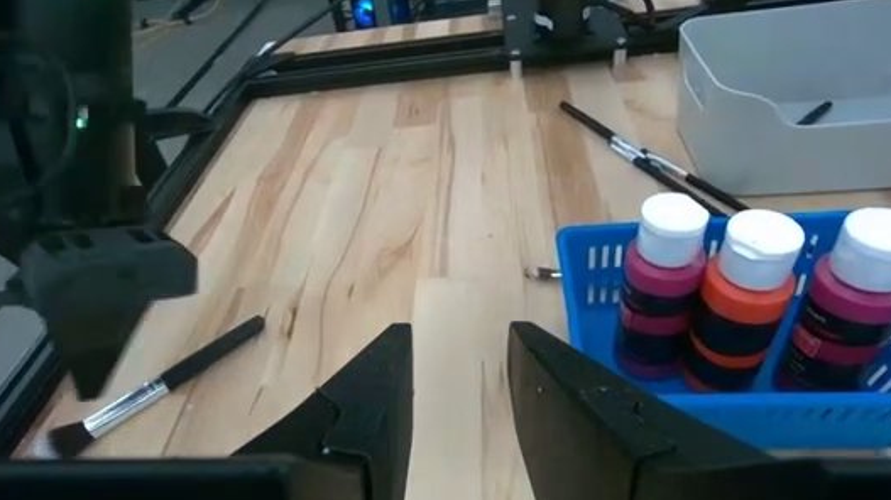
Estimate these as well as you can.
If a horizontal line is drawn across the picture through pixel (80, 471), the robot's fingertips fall above it.
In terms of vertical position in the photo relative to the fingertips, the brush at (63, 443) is further down.
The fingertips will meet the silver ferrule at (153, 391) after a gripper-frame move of 0.17 m left, 0.14 m down and 0.18 m forward.
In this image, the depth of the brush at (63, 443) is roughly 0.30 m.
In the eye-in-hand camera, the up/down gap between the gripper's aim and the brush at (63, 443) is 0.15 m down.
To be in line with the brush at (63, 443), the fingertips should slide 0.21 m left.
